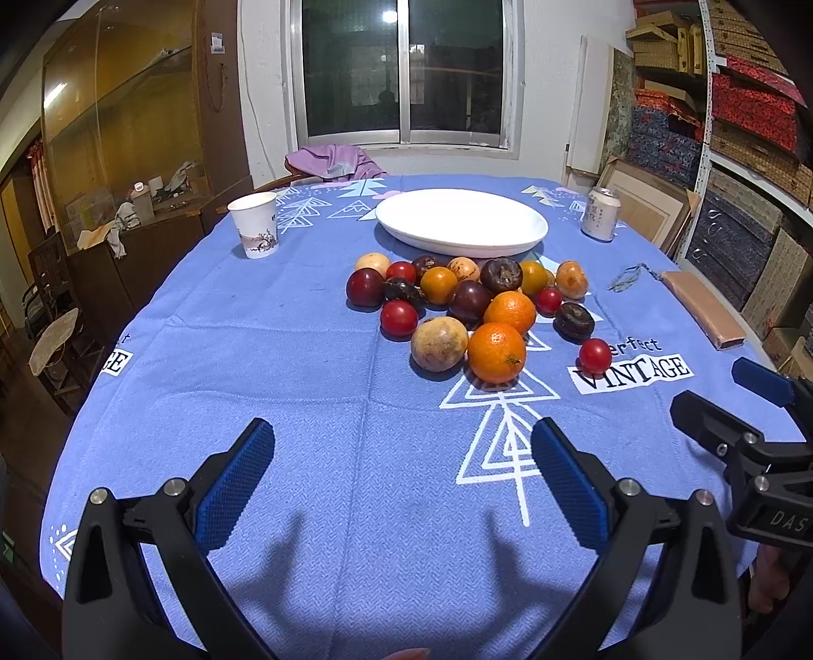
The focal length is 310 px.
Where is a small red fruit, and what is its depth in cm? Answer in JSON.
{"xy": [399, 317], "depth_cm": 26.6}
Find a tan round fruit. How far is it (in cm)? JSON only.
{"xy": [438, 344], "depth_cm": 22.6}
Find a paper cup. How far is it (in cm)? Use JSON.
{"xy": [252, 214], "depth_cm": 36.3}
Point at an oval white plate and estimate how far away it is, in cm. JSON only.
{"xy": [444, 221], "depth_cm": 47.2}
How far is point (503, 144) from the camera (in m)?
1.392
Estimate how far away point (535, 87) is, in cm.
108.3
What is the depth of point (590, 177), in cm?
134.3
